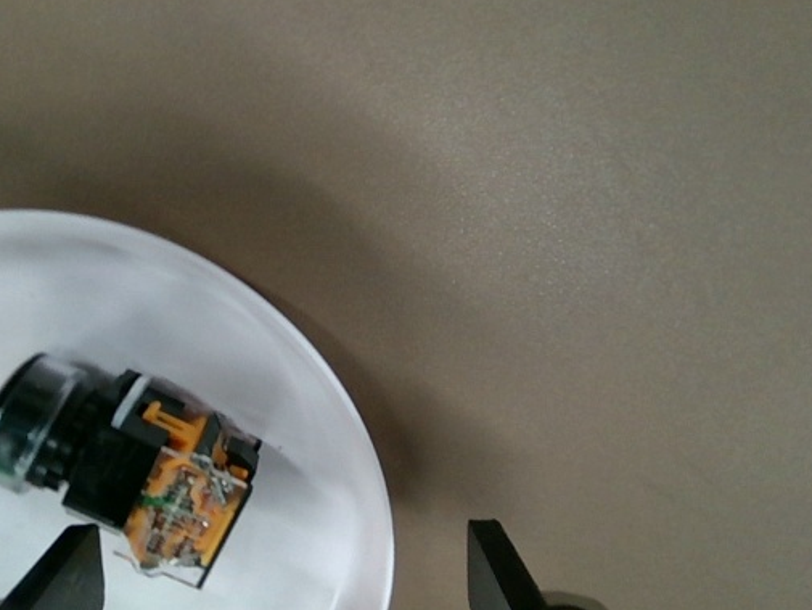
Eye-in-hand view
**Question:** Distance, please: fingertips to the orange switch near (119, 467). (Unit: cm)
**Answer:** 4.6

